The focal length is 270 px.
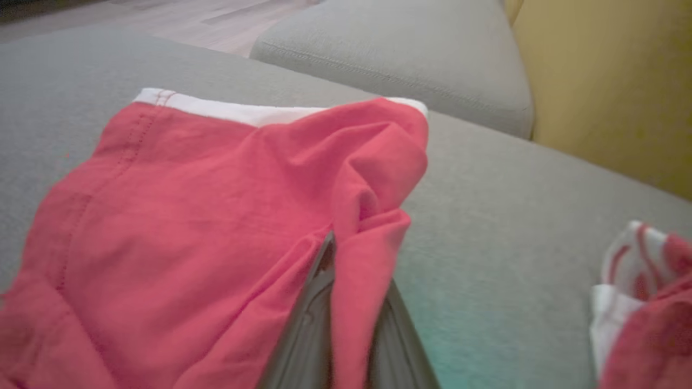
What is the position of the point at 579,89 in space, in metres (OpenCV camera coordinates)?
(0.350, -0.191, 0.386)

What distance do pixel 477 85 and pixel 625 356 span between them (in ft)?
1.54

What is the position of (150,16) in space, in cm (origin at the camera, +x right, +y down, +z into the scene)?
(-113.7, -115.7, 147.2)

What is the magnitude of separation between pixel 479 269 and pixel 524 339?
0.04m

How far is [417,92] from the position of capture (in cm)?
45.1

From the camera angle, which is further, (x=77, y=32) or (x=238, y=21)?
(x=238, y=21)

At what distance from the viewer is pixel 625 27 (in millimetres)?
322

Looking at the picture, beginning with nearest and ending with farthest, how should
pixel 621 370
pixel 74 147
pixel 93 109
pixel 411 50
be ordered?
pixel 621 370 < pixel 74 147 < pixel 93 109 < pixel 411 50

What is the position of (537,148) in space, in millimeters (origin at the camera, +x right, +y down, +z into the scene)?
(211, -76, 291)

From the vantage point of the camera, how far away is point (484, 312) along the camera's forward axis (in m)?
0.14

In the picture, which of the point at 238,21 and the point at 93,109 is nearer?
the point at 93,109

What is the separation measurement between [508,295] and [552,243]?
0.07 metres

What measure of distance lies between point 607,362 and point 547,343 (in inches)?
0.97

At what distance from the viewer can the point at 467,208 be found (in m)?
0.19

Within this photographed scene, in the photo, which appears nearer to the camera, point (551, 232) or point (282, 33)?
point (551, 232)

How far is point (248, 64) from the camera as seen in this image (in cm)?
33.1

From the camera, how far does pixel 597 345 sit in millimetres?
130

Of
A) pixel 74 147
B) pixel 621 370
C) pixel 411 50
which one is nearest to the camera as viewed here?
pixel 621 370

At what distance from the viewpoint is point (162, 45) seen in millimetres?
342

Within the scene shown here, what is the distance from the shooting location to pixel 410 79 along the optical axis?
453 millimetres

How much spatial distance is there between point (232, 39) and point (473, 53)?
52.91 inches

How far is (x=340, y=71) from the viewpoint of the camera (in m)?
0.47

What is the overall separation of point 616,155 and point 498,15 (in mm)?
991
